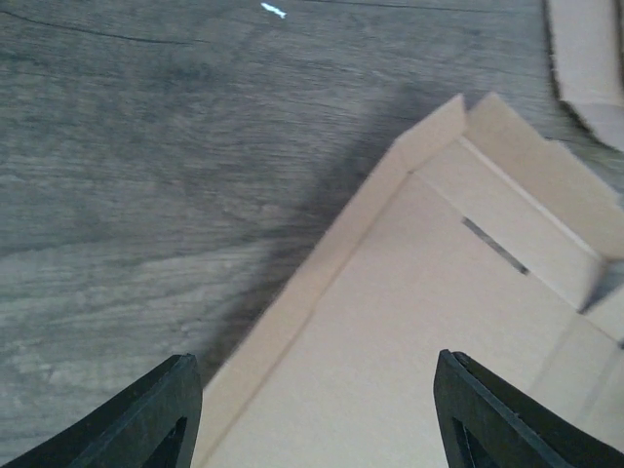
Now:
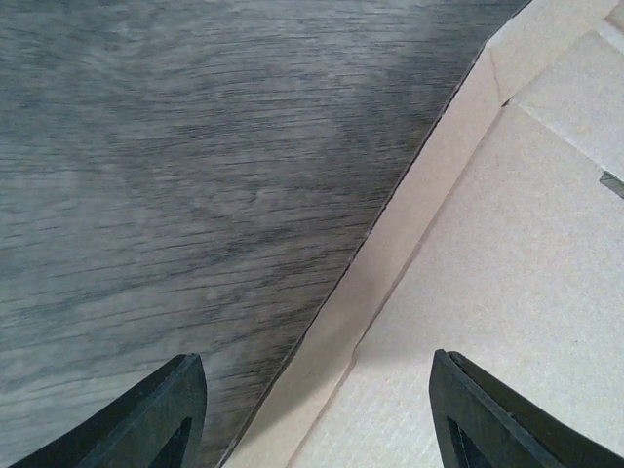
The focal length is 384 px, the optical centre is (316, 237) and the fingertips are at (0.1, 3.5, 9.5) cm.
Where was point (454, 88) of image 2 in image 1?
[379, 161]
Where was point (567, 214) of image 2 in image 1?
[442, 239]
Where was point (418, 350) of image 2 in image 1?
[351, 313]
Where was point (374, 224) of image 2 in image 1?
[329, 233]
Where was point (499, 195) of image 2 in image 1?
[403, 223]
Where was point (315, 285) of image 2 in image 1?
[292, 266]
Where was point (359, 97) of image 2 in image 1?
[327, 160]
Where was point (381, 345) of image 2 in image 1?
[328, 307]
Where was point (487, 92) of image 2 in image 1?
[397, 165]
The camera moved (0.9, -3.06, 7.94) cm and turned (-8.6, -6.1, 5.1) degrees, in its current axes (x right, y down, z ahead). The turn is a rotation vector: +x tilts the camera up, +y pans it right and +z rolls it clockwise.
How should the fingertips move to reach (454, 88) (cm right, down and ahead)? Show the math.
Same point in image 1: (379, 161)
Lens distortion: small
Corrected for the turn = (379, 161) rotated by (8.6, 6.1, -5.1) degrees = (415, 89)
Disparity in x = 415 − 454 = -39 px
Pixels from centre = 415 − 316 = 99 px
Depth = (focal length × move right − pixels from centre × move ahead) / disparity = (384 × 0.9 − 99 × 7.94) / (-39) = (345.6 − 786.06) / (-39) = -440.46 / (-39) = 11.3 cm
Right of the camera = (x − centre x) × depth / focal length = (454 − 316) × 11.3 / 384 = 4.1 cm
Down from the camera = (y − centre y) × depth / focal length = (88 − 237) × 11.3 / 384 = -4.4 cm
From the fingertips = (right, down, depth) − fingertips = (4.1, -4.4, 11.3) − (0.1, 3.5, 9.5) = (4.0, -7.9, 1.8) cm
Between the fingers? no
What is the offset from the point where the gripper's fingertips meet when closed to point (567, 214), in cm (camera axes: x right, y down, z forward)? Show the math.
Same point in image 1: (442, 239)
Lens distortion: small
Corrected for the turn = (442, 239) rotated by (8.6, 6.1, -5.1) degrees = (488, 166)
Disparity in x = 488 − 567 = -79 px
Pixels from centre = 488 − 316 = 172 px
Depth = (focal length × move right − pixels from centre × move ahead) / disparity = (384 × 0.9 − 172 × 7.94) / (-79) = (345.6 − 1365.68) / (-79) = -1020.08 / (-79) = 12.9 cm
Right of the camera ≈ 8.6 cm
Down from the camera ≈ -0.8 cm
From the fingertips = (right, down, depth) − fingertips = (8.6, -0.8, 12.9) − (0.1, 3.5, 9.5) = (8.5, -4.3, 3.4) cm
Between the fingers? no
